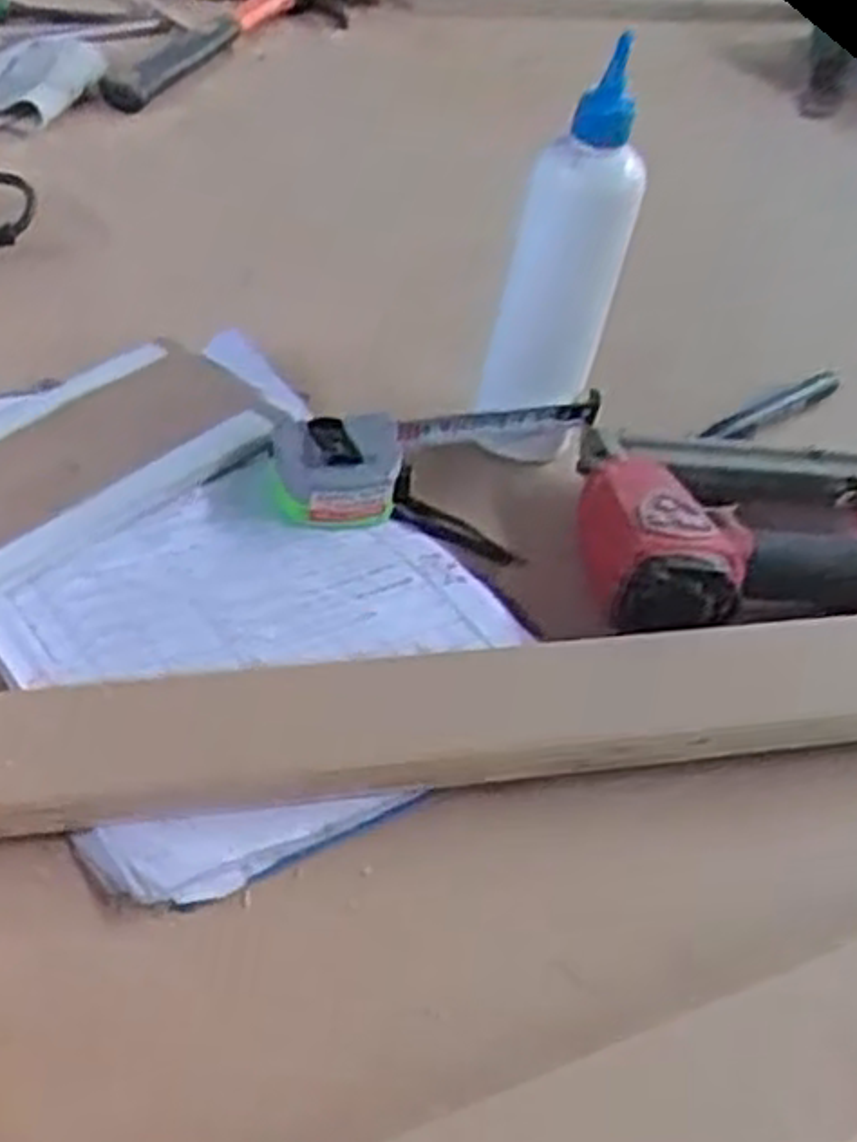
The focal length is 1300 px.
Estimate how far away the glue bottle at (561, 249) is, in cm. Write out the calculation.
Edge pixels: (624, 32), (517, 462)
True size ≈ 20.9 cm
Size in pixels = sqrt((624 - 517)^2 + (462 - 32)^2) = 443 px
Depth = focal length * true size / size in pixels = 1300 * 20.9 / 443 = 61.3 cm
